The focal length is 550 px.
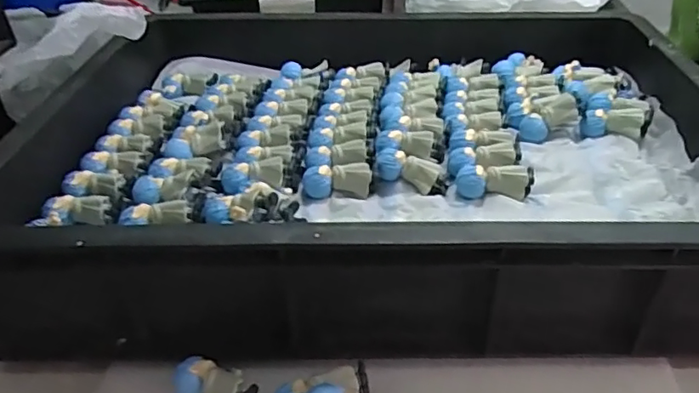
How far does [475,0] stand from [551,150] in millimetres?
274

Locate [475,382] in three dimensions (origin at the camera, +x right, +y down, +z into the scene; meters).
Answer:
(0.091, 0.133, 0.386)

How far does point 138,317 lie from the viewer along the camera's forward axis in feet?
1.319

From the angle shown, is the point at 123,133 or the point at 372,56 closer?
the point at 123,133

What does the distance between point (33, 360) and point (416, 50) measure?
1.574ft

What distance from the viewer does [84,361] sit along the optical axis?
0.426 m

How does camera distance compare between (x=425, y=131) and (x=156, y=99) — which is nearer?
(x=425, y=131)

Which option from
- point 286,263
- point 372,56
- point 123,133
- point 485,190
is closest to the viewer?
point 286,263

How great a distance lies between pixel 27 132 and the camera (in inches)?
17.64

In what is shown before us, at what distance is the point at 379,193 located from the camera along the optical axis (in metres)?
0.481

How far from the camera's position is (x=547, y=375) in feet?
1.246

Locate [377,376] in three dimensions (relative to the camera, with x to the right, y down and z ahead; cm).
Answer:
(2.1, 12.8, 38.9)

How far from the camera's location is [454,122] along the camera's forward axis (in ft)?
1.678

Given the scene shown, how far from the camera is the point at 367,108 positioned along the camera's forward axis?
1.743ft

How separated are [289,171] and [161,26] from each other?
0.311 meters

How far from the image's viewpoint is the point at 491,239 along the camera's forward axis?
32.8 cm

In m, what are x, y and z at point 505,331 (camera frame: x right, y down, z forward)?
(0.109, 0.094, 0.375)

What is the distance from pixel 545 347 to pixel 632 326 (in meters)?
0.061

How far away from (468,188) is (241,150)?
0.203m

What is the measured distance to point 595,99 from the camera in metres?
0.546

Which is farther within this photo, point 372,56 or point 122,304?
point 372,56

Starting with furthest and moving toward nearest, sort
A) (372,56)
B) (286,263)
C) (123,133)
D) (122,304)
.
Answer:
(372,56)
(123,133)
(122,304)
(286,263)

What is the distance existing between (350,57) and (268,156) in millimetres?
222
